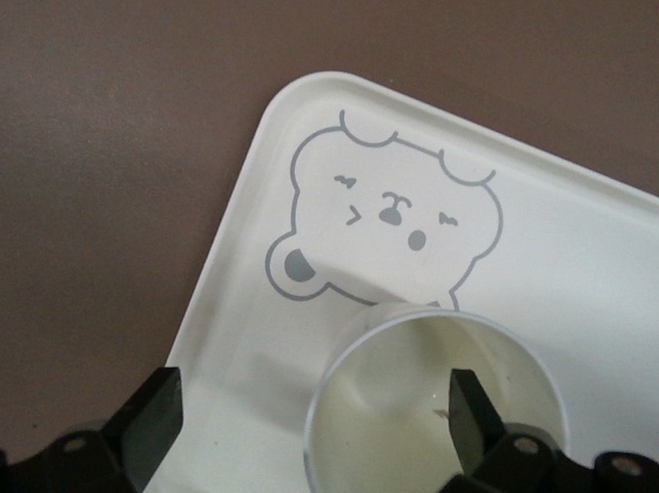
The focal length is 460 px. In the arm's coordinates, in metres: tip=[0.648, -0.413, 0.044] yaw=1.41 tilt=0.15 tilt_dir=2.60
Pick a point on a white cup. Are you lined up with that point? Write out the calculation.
White cup: pixel (378, 443)
Where the gripper would land: (315, 394)
Gap right in the picture ≈ 0.026 m
Gap up in the picture ≈ -0.029 m
Picture right, in the arm's axes = (cos(yaw), sin(yaw)) = (cos(1.41), sin(1.41)) = (0.160, 0.987)
Picture up, in the arm's axes = (-sin(yaw), cos(yaw)) = (-0.987, 0.160)
Move = gap right · picture right + gap up · picture up = 0.026 · (0.160, 0.987) + (-0.029) · (-0.987, 0.160) = (0.033, 0.021) m
New position = tip + move = (0.648, -0.413) + (0.033, 0.021) = (0.681, -0.392) m
Length of the move = √(0.033² + 0.021²) = 0.039 m
Lined up (within 0.02 m)? 0.039 ≥ 0.02, so no
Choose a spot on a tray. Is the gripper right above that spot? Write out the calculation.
Tray: pixel (372, 196)
Where the gripper would land: (315, 394)
Gap right in the picture ≈ 0.027 m
Gap up in the picture ≈ 0.076 m
Picture right, in the arm's axes = (cos(yaw), sin(yaw)) = (cos(1.41), sin(1.41)) = (0.160, 0.987)
Picture up, in the arm's axes = (-sin(yaw), cos(yaw)) = (-0.987, 0.160)
Move = gap right · picture right + gap up · picture up = 0.027 · (0.160, 0.987) + 0.076 · (-0.987, 0.160) = (-0.071, 0.039) m
New position = tip + move = (0.648, -0.413) + (-0.071, 0.039) = (0.577, -0.374) m
Length of the move = √((-0.071)² + 0.039²) = 0.081 m
Lined up (within 0.02 m)? 0.081 ≥ 0.02, so no
